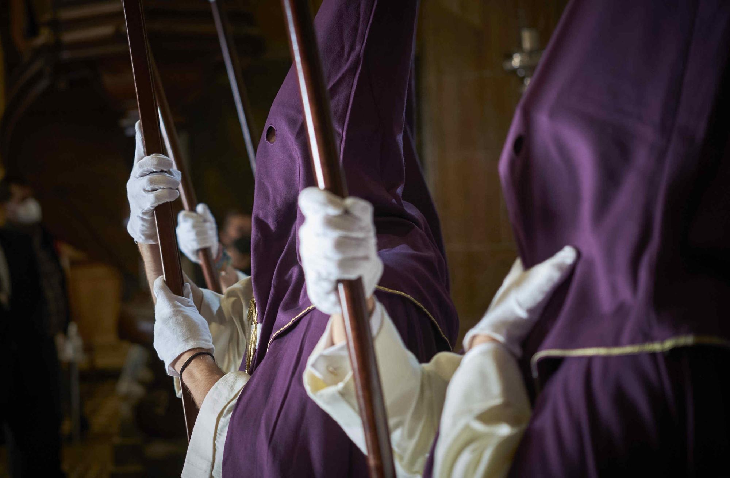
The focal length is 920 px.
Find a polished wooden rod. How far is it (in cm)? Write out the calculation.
Pixel: (184, 172)
Endpoints: (149, 56), (215, 291)
Size in the image = sqrt((215 - 149)^2 + (291 - 56)^2) = 244 px
Actual size ≈ 45.0 cm
Depth = focal length * actual size / size in the image = 920 * 45.0 / 244 = 169.7 cm
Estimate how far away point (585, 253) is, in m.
1.056
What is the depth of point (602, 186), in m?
1.049
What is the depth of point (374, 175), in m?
1.318
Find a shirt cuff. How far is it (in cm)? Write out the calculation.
Pixel: (338, 353)
Endpoints: (316, 376), (382, 307)
Size in the image = sqrt((382 - 316)^2 + (376 - 307)^2) = 95 px
Actual size ≈ 11.8 cm
Depth = focal length * actual size / size in the image = 920 * 11.8 / 95 = 114.3 cm
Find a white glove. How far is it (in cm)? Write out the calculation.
Pixel: (335, 245)
Endpoints: (330, 193), (340, 311)
Size in the image = sqrt((340 - 330)^2 + (311 - 193)^2) = 118 px
Actual size ≈ 13.7 cm
Depth = focal length * actual size / size in the image = 920 * 13.7 / 118 = 106.8 cm
